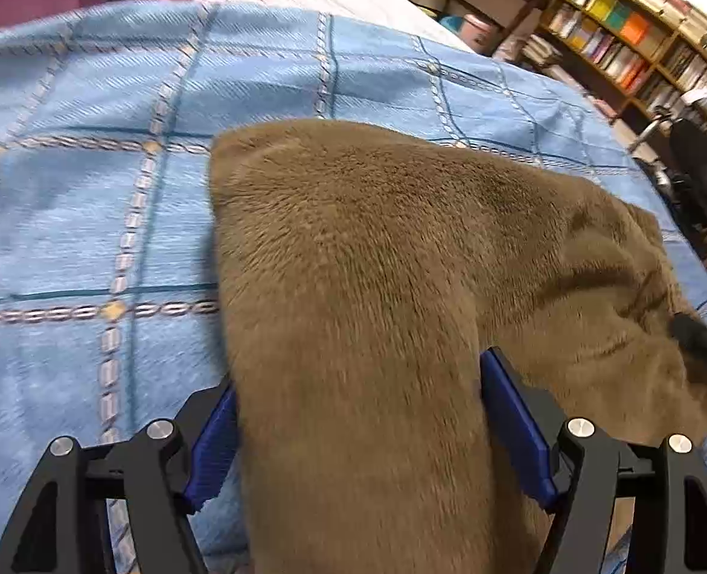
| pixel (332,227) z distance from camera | 4.4 inches. |
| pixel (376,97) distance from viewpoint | 12.6 inches. |
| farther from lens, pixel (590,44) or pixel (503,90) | Pixel (590,44). |
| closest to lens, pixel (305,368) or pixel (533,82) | Pixel (305,368). |
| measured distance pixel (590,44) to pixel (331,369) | 98.9 inches. |
